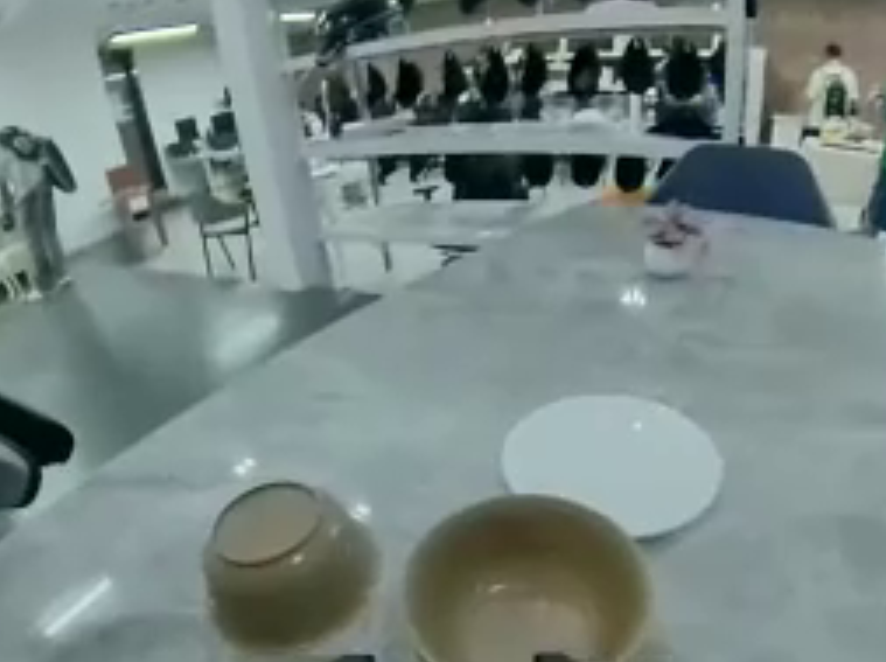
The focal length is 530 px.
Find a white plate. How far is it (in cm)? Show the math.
Position in the image: (639, 460)
Edges: (520, 421), (716, 496)
Span in the image = √((716 - 520)² + (496 - 421)²) = 210 px
Real span ≈ 15.4 cm
Distance from the camera = focal length × real span / span in the image = 530 × 15.4 / 210 = 38.9 cm
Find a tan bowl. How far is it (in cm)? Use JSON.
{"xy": [288, 569], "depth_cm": 27.2}
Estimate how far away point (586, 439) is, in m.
0.39
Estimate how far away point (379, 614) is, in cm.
28.9
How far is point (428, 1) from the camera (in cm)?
228.7
